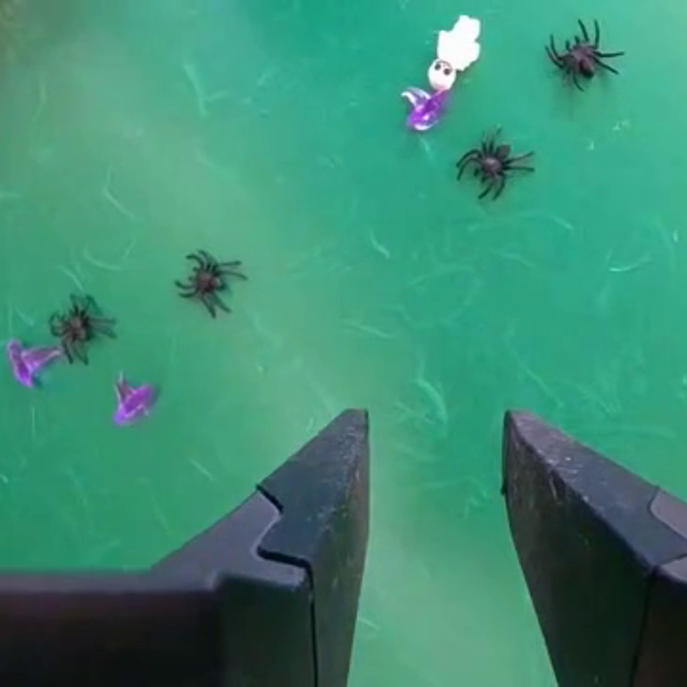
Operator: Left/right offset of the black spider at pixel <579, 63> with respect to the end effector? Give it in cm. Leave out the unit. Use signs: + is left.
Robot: -7.5
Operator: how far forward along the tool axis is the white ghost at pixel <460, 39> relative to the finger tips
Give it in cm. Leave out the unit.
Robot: 22.3
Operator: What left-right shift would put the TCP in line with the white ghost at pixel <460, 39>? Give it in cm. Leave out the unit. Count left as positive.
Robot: -2.2
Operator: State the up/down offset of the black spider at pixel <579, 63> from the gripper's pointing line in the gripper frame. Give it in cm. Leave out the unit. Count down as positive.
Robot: -7.5
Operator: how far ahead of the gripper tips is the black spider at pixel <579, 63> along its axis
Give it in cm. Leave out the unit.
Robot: 21.4
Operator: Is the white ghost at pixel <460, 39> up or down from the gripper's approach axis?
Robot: up
